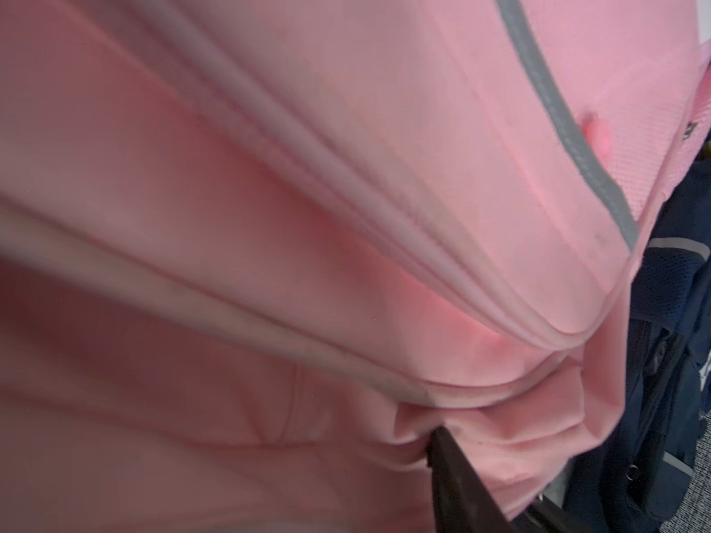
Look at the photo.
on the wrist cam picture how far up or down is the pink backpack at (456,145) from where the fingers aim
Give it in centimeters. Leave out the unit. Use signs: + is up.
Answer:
8
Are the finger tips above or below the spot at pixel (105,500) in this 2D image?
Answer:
above
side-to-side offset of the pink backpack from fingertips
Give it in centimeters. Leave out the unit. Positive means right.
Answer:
2
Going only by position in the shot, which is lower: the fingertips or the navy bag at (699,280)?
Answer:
the fingertips
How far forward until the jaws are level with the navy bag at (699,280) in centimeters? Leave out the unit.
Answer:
19
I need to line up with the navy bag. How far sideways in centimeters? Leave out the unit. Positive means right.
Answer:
32
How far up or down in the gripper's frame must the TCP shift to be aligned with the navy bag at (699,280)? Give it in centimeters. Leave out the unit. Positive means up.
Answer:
-5
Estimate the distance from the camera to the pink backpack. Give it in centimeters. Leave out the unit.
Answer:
6
